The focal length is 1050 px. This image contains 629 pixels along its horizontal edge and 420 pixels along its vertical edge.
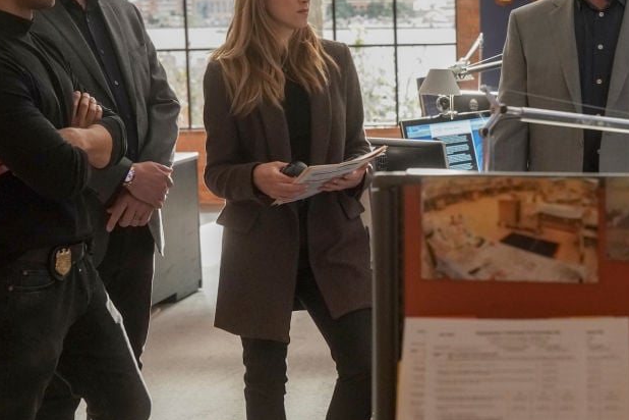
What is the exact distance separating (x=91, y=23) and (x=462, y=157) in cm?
147

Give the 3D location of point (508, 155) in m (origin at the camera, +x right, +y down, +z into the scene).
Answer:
(0.41, -0.11, 2.20)

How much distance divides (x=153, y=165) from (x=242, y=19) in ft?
1.28

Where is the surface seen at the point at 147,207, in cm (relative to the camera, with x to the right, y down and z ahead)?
(-38, -1, 240)

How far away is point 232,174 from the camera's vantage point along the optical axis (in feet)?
7.78

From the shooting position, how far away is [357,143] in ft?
8.40

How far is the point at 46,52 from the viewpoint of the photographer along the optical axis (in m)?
2.09

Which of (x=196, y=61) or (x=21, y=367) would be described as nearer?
(x=21, y=367)

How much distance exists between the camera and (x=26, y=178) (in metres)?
1.88

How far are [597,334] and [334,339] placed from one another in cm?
132

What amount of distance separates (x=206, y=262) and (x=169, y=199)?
1.41 m

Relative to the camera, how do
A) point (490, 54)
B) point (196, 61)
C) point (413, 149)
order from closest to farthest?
point (413, 149) → point (490, 54) → point (196, 61)

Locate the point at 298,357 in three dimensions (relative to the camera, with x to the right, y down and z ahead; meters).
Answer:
(-0.07, 0.63, 4.52)

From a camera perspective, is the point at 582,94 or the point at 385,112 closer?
the point at 582,94

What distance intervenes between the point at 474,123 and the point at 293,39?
131 centimetres

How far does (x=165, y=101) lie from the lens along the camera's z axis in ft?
8.62

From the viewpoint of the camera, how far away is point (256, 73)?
238 centimetres

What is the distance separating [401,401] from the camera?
1.13 meters

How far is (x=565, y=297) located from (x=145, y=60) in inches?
65.3

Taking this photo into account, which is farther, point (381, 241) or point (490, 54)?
point (490, 54)

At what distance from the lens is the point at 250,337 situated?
241 centimetres

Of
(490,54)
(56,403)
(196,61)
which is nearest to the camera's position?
(56,403)

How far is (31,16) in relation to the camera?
79.8 inches
